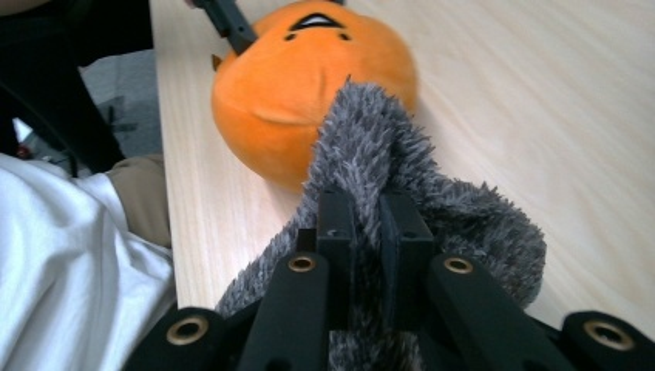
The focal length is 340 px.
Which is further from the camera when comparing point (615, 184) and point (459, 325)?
point (615, 184)

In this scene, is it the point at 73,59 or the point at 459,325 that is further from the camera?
the point at 73,59

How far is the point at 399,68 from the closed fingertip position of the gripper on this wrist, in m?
0.097

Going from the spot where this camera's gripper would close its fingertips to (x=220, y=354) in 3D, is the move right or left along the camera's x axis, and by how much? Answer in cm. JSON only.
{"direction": "left", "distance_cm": 2.6}

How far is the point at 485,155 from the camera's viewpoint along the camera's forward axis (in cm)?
23.0

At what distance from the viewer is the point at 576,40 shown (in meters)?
0.276

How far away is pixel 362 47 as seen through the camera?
6.54 inches

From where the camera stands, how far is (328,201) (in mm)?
91

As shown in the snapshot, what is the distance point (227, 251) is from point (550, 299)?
19.1 cm

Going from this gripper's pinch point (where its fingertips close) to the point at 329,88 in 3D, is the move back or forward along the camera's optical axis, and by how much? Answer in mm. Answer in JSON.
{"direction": "forward", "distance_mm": 38}

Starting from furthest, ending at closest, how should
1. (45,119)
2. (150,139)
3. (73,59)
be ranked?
(150,139), (45,119), (73,59)

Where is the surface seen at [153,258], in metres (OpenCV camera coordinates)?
(-0.161, 0.068, 0.309)

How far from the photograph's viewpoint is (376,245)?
0.089 meters

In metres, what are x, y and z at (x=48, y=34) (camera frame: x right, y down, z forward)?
(-0.290, -0.157, 0.348)

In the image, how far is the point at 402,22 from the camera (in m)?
0.325

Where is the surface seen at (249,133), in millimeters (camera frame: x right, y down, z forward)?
(-38, -26, 166)

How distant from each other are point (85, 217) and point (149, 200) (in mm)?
64

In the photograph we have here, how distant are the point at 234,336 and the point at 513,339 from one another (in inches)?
1.81

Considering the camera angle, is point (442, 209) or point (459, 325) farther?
point (442, 209)

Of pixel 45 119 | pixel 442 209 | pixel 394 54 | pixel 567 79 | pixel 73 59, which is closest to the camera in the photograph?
pixel 442 209

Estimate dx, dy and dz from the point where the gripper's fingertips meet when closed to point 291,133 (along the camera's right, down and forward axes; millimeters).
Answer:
(-25, -30, 43)

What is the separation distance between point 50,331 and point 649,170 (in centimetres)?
42.3

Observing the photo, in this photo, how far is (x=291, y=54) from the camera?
162 millimetres

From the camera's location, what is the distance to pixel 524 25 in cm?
29.6

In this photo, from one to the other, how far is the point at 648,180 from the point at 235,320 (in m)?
0.257

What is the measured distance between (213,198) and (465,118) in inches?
7.72

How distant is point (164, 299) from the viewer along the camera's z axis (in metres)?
0.294
